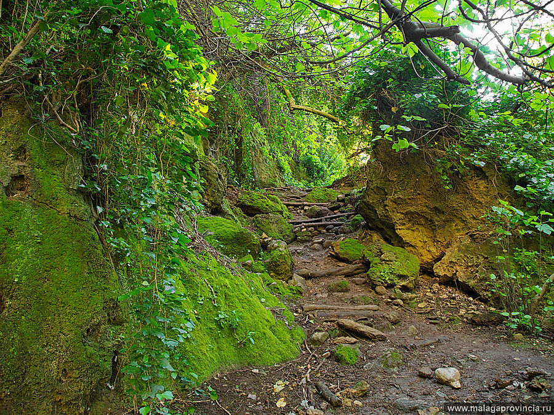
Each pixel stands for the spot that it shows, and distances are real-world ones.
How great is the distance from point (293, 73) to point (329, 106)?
3266 mm

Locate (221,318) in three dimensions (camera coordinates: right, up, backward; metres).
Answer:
(-0.57, -1.16, -3.01)

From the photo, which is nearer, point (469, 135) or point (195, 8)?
point (195, 8)

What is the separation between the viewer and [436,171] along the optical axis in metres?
5.16

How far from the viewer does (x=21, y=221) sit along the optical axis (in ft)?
5.70

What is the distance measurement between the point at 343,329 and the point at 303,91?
5313 millimetres

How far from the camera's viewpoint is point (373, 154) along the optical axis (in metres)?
5.77

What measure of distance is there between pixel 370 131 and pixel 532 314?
389 centimetres

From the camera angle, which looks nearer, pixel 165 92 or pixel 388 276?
pixel 165 92

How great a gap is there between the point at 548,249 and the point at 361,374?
3.52 m

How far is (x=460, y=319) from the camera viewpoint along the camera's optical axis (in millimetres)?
3908

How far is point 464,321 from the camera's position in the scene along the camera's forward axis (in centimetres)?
385

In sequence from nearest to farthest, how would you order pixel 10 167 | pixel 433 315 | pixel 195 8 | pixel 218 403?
pixel 10 167 → pixel 218 403 → pixel 195 8 → pixel 433 315

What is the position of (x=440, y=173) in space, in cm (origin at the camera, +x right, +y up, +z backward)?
(286, 60, -506)

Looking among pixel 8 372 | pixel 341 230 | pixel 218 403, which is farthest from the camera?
pixel 341 230

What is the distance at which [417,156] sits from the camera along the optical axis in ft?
17.4

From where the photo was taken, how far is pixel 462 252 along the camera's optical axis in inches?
183

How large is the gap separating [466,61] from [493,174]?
2.96 meters

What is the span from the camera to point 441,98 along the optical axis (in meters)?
4.79

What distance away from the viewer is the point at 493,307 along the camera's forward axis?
13.0 feet

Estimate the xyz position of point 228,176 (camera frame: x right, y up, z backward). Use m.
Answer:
(-1.44, 0.93, -8.60)

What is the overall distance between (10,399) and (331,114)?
6.79 meters

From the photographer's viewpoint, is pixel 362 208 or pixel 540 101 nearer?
pixel 540 101
